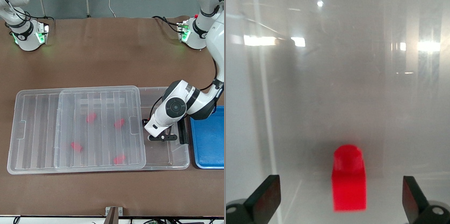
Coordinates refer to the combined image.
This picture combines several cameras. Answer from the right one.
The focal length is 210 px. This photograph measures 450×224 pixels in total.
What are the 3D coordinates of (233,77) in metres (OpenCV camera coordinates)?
(-0.099, -0.033, 0.205)

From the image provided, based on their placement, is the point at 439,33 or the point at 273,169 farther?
the point at 273,169

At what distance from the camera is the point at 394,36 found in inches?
7.32

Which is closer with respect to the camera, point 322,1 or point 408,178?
point 408,178

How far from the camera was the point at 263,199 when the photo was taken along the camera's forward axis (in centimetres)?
12.8

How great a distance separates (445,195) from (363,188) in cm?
11.2

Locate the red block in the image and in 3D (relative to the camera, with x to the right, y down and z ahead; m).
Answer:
(349, 178), at (0.010, 0.059, 0.185)

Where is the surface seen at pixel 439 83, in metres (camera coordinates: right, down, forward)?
(0.099, -0.028, 0.195)

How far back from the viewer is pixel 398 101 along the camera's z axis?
0.20 metres

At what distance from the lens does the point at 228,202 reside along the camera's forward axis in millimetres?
240

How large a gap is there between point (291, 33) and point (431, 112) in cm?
15.4

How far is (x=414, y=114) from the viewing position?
204 mm

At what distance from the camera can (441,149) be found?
213 mm

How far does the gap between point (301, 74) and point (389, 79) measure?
8.4 centimetres

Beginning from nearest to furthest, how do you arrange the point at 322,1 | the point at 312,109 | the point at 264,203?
the point at 264,203 < the point at 322,1 < the point at 312,109

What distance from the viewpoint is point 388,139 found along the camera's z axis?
0.21m

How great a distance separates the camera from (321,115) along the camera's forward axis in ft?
0.69

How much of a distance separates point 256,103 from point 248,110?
0.01m
